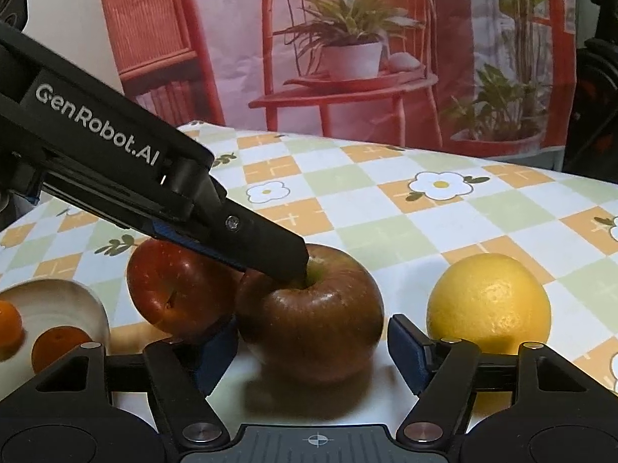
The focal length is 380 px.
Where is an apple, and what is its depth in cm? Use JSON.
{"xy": [318, 331], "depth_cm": 12.1}
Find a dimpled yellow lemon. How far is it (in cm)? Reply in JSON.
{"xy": [488, 301], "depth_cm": 13.3}
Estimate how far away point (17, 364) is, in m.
0.18
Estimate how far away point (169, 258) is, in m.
0.18
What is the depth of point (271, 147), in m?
0.44
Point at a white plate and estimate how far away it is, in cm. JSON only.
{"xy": [47, 303], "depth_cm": 21.7}
